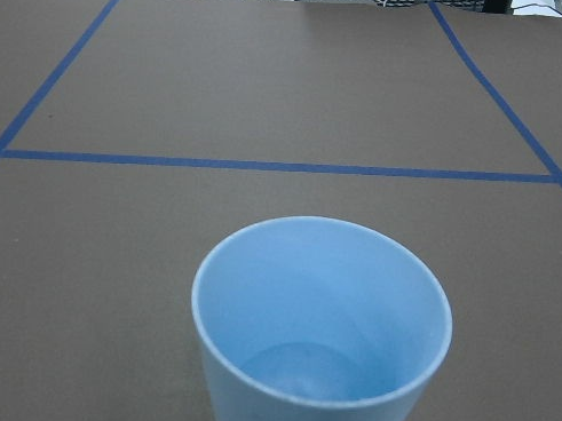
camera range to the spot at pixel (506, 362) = 25.3 cm
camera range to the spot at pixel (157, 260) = 29.0 cm
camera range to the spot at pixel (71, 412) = 21.4 cm
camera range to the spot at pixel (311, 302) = 21.4 cm
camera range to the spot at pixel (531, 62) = 56.4 cm
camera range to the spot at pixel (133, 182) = 34.5 cm
